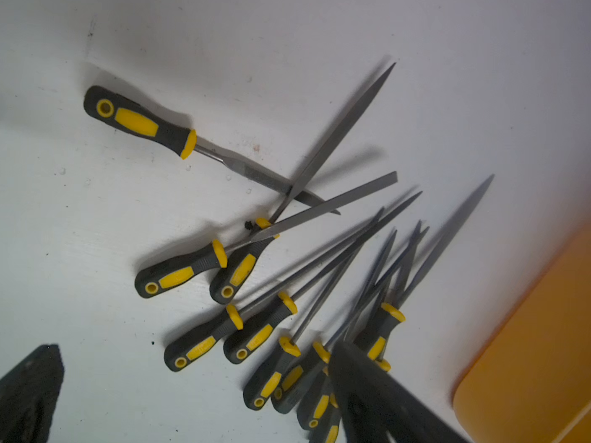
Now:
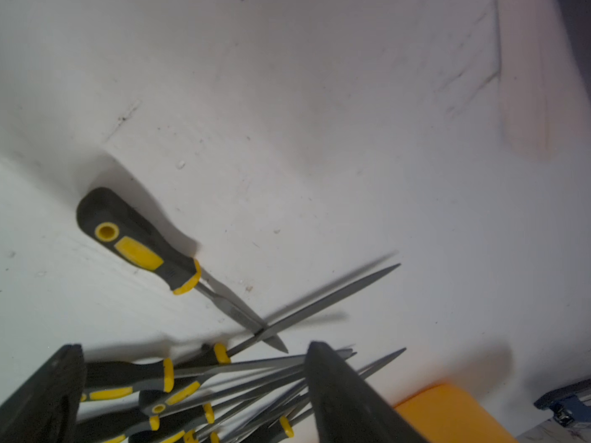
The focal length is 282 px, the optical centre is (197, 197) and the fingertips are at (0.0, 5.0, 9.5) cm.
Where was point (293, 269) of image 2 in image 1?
[287, 113]
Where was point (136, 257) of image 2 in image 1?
[134, 126]
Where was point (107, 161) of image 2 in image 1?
[94, 70]
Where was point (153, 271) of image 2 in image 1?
[154, 139]
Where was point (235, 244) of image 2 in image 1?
[219, 106]
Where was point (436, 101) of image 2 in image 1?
out of view
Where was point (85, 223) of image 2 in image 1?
[88, 106]
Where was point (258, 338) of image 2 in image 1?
[290, 197]
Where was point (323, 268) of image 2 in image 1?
[317, 101]
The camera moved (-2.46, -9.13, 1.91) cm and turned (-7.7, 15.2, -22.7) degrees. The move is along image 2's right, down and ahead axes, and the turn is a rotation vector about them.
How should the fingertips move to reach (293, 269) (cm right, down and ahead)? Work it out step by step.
Same point in image 1: (287, 113)
Lens distortion: small
With the camera's turn undone = (287, 113) rotated by (7.7, -15.2, 22.7) degrees = (245, 104)
Parallax in y = 104 - 269 = -165 px
Pixels from centre = 104 - 197 = -93 px
Depth = (focal length * move down - pixels from centre * move ahead) / parallax = (282 * (-9.13) - (-93) * 1.91) / (-165) = (-2574.66 - (-177.63)) / (-165) = -2397.03 / (-165) = 14.5 cm
Right of the camera ≈ 5.0 cm
Down from the camera ≈ 3.5 cm
From the fingertips = (right, down, depth) - fingertips = (5.0, 3.5, 14.5) - (0.0, 5.0, 9.5) = (5.0, -1.5, 5.0) cm
Would the fingertips close on that exact spot? no
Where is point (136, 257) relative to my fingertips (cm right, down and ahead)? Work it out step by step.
Same point in image 1: (134, 126)
Lens distortion: small
With the camera's turn undone = (134, 126) rotated by (7.7, -15.2, 22.7) degrees = (92, 38)
Parallax in y = 38 - 257 = -219 px
Pixels from centre = 38 - 197 = -159 px
Depth = (focal length * move down - pixels from centre * move ahead) / parallax = (282 * (-9.13) - (-159) * 1.91) / (-219) = (-2574.66 - (-303.69)) / (-219) = -2270.97 / (-219) = 10.4 cm
Right of the camera = (x - centre x) * depth / focal length = (136 - 197) * 10.4 / 282 = -2.2 cm
Down from the camera = (y - centre y) * depth / focal length = (257 - 197) * 10.4 / 282 = 2.2 cm
From the fingertips = (right, down, depth) - fingertips = (-2.2, 2.2, 10.4) - (0.0, 5.0, 9.5) = (-2.2, -2.8, 0.9) cm
Would the fingertips close on that exact spot? no
